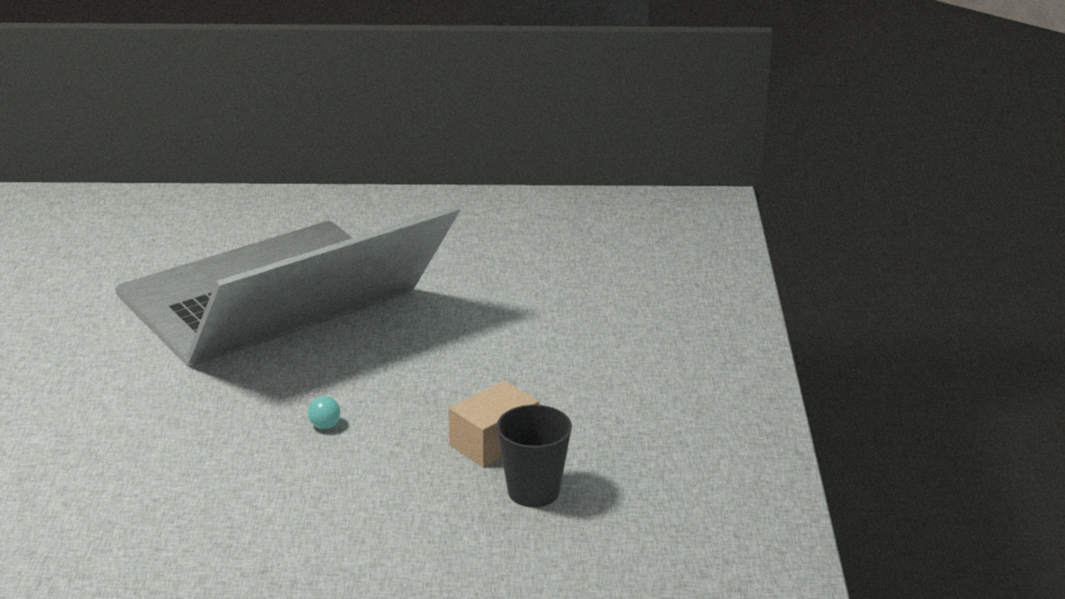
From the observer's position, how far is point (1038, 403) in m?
3.348

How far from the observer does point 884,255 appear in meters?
3.833

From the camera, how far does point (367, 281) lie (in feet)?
7.693

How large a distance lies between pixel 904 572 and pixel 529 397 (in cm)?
104.2

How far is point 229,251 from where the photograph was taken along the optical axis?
253.1 cm

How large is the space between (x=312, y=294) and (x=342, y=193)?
45.1 centimetres

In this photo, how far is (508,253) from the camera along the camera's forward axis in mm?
2555

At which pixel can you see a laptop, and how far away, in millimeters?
(281, 284), 2209 millimeters

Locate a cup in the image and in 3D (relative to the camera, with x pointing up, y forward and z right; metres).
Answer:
[534,452], at (-0.170, 1.992, 0.002)

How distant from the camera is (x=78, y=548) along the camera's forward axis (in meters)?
1.976

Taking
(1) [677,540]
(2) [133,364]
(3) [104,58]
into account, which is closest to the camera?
(1) [677,540]

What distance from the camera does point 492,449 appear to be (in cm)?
210.8

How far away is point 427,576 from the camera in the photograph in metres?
1.939

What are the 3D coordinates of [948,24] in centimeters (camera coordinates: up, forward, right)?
(75.9, 495.9, 114.9)

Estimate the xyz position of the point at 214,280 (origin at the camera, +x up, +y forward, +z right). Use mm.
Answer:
(25, 2459, -435)

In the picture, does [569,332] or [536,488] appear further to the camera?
[569,332]

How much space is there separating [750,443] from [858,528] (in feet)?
3.062

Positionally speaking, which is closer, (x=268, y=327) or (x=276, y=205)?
(x=268, y=327)

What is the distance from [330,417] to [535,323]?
35.8 cm
